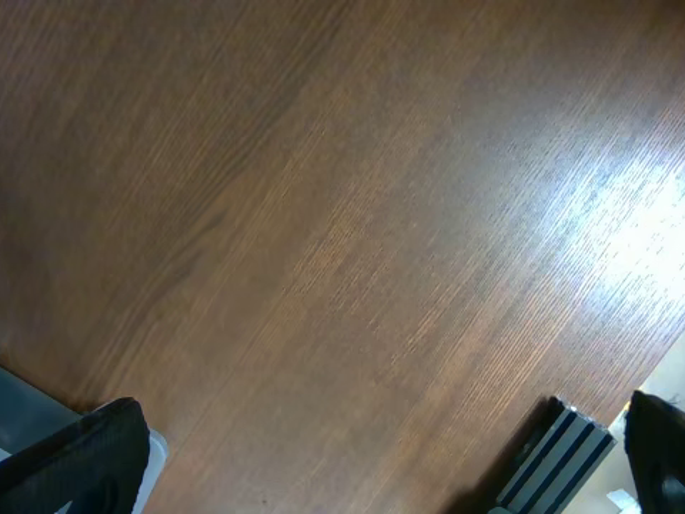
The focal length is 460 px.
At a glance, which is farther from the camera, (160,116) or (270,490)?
(270,490)

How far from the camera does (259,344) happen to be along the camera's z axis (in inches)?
15.46

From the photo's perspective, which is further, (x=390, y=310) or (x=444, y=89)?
(x=390, y=310)

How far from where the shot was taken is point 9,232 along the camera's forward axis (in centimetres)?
37.7

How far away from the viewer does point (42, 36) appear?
0.35 m

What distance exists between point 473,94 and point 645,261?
20.4 centimetres

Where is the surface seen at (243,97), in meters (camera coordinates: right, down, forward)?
(-0.075, -0.121, 0.356)

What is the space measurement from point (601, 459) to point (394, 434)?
18.4 cm

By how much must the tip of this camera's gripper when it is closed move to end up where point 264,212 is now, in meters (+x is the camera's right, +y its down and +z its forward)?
(-0.066, -0.070, 0.277)

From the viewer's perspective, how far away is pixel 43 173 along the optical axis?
36.9 cm

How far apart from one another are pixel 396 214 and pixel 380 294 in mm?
67

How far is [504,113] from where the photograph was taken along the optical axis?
35.6 centimetres

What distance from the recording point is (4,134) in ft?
1.19

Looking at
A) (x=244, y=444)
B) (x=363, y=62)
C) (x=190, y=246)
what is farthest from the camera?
(x=244, y=444)

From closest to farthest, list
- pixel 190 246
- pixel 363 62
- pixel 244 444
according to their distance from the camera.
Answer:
pixel 363 62, pixel 190 246, pixel 244 444

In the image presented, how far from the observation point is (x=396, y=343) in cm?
39.1

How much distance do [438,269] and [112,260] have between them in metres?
0.26

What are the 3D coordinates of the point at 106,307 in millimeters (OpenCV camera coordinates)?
(-192, 41, 388)

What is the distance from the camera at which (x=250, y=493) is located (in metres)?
0.42

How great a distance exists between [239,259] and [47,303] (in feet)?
0.53

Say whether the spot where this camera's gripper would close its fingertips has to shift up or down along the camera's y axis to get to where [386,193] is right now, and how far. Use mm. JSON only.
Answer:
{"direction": "up", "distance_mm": 85}

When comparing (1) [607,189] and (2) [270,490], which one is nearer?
(1) [607,189]

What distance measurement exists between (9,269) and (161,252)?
12.3 cm

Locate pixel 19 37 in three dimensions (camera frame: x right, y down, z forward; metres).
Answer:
(-0.237, -0.161, 0.351)

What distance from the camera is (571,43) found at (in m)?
0.35

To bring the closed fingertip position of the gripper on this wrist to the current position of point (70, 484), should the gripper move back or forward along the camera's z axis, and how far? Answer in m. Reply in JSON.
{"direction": "back", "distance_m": 0.024}

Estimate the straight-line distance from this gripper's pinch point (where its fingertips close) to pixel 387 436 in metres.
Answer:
0.34
